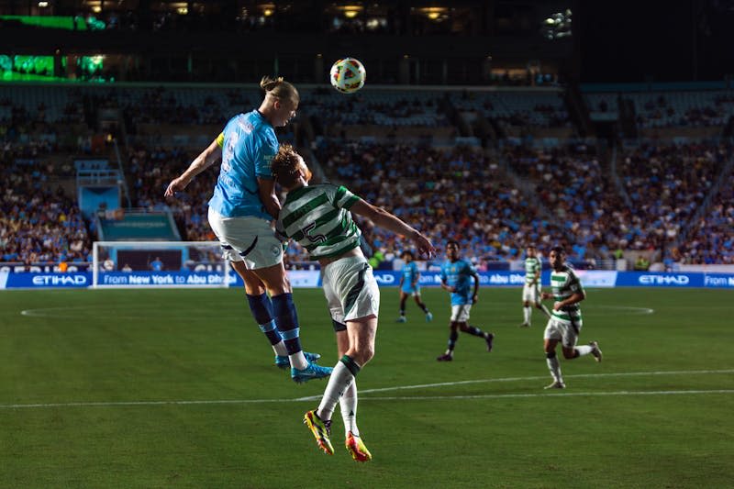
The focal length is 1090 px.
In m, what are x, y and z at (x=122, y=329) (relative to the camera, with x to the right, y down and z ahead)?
(-6.92, 2.41, 30.83)

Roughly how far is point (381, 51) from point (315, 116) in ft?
32.2

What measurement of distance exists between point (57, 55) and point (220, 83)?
437 inches

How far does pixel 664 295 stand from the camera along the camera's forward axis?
163 feet

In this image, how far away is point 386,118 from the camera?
74.2 m

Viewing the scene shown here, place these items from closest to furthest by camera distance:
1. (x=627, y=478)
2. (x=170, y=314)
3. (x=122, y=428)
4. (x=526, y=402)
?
(x=627, y=478) → (x=122, y=428) → (x=526, y=402) → (x=170, y=314)

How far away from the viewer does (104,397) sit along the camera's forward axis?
17.5 metres

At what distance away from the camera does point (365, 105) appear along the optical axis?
75500 millimetres

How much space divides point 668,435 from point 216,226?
24.4 feet

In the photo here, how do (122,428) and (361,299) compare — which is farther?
(122,428)

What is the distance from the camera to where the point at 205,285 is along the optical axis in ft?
180

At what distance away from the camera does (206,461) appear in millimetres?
12102

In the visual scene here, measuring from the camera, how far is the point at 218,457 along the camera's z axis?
484 inches

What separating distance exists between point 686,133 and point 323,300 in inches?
1505

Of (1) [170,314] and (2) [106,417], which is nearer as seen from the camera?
(2) [106,417]

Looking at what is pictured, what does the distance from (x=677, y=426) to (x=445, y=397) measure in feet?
13.4

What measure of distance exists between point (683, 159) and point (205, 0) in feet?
114

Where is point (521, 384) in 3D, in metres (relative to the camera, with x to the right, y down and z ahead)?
(2.74, 2.49, 19.33)

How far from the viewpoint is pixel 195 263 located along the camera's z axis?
5444cm

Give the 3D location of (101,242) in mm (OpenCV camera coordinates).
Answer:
(-12651, -87, 51906)

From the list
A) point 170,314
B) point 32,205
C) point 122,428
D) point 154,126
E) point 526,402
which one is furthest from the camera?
point 154,126

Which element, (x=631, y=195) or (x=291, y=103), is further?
(x=631, y=195)

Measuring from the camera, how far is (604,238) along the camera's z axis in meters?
62.5
